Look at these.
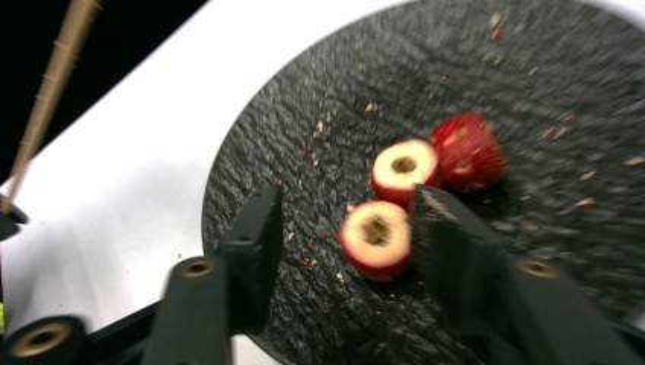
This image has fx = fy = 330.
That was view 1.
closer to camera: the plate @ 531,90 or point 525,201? point 525,201
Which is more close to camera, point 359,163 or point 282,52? point 359,163
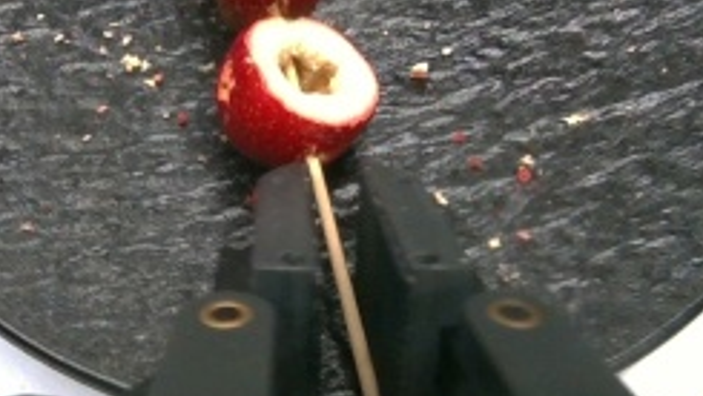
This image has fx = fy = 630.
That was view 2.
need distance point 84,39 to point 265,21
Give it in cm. 5.2 centimetres
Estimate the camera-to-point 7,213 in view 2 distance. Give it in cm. 10.5 centimetres
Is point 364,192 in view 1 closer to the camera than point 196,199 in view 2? nope
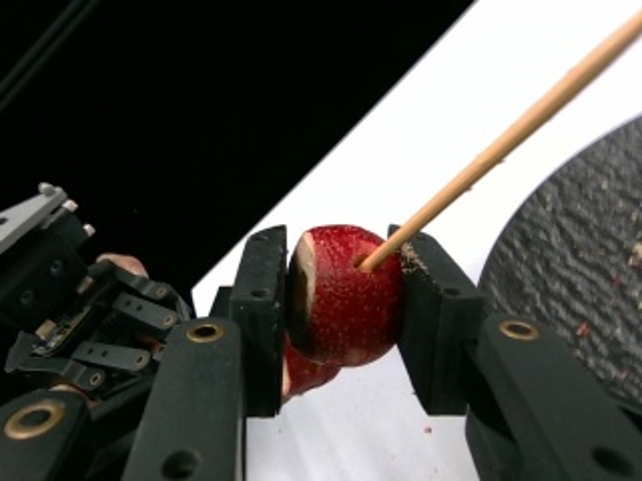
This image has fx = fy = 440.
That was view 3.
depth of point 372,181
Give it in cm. 40.3 centimetres
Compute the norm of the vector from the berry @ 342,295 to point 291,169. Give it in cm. 96.3 centimetres
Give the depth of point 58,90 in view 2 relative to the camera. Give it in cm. 12.2 centimetres
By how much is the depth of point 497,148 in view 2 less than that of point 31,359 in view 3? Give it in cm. 7.1 centimetres
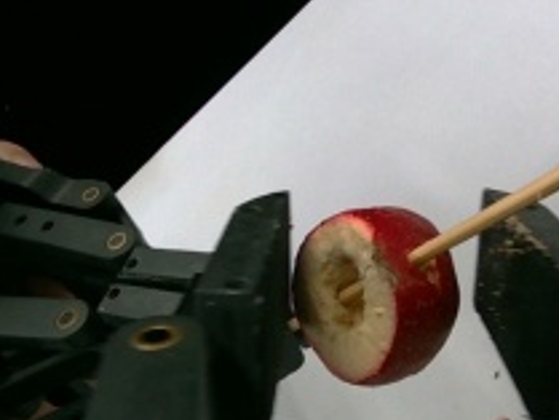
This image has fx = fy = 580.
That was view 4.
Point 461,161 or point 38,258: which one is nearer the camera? point 38,258
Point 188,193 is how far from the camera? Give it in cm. 39.3 centimetres
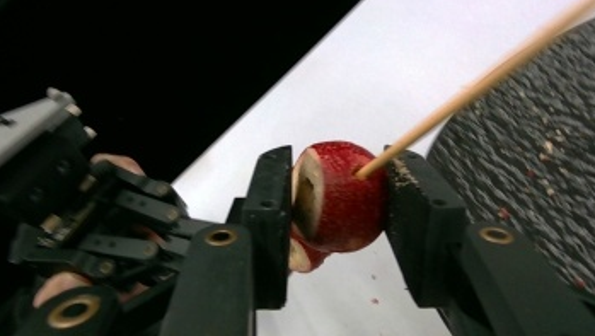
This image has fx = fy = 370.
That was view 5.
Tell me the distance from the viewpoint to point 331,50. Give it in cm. 45.9 centimetres
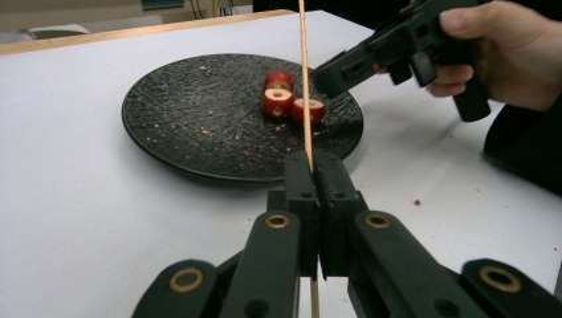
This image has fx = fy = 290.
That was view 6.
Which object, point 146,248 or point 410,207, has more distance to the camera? point 410,207
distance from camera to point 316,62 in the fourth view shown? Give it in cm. 37.7 centimetres
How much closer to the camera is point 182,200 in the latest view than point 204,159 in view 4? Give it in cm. 21.5 centimetres
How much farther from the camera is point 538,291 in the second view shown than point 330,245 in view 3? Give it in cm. 2.5 centimetres
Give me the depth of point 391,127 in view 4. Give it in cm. 27.8 centimetres
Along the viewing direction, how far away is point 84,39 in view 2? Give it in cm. 12.9 centimetres
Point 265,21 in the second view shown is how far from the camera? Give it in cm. 10.1 centimetres
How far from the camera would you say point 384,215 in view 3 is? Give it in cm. 35.3 centimetres
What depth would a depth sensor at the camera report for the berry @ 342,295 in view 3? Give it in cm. 8.7 centimetres
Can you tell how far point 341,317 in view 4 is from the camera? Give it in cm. 9.7 centimetres
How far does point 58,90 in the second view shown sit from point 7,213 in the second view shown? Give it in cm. 3.0 centimetres
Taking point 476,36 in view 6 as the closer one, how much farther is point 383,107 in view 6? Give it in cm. 12.7 centimetres
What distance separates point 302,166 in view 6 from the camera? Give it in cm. 9.8 centimetres
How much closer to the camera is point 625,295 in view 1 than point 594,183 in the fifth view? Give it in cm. 6.9 centimetres
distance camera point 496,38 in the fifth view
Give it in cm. 27.0 centimetres
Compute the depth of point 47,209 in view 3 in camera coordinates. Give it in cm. 19.4 centimetres
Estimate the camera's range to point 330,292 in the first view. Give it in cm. 13.4 centimetres
